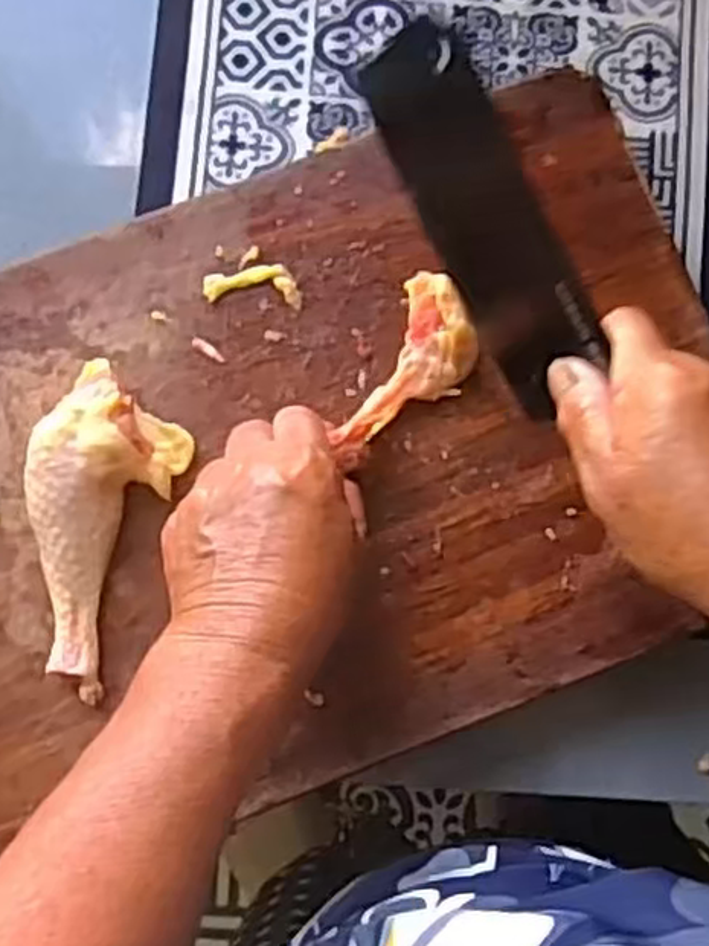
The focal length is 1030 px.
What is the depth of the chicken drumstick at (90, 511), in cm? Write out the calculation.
Edge pixels: (105, 359), (88, 704)
True size ≈ 15.4 cm
Apparent size = √((105 − 88)² + (704 − 359)²) = 345 px
Distance from the camera = focal length × true size ÷ apparent size = 1030 × 15.4 ÷ 345 = 46.0 cm
